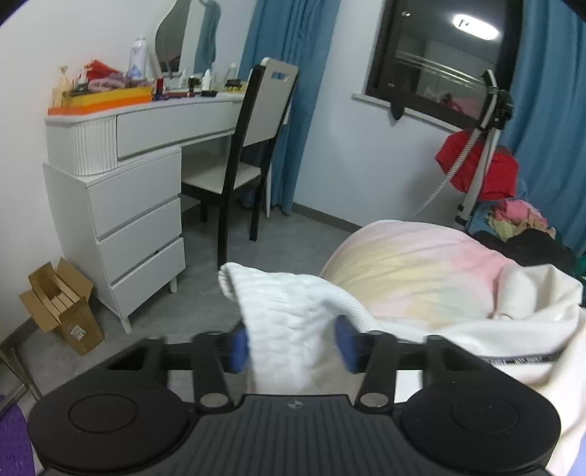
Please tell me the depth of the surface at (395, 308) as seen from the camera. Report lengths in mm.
~345mm
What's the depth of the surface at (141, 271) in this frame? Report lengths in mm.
~860mm
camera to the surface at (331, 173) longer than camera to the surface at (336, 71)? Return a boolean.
true
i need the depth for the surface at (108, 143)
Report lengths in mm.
~557mm
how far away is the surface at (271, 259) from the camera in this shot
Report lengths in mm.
~1456mm
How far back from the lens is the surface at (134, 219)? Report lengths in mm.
~761mm
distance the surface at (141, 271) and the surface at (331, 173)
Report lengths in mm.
~1273mm
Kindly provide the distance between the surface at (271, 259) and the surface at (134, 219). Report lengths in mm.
~807mm
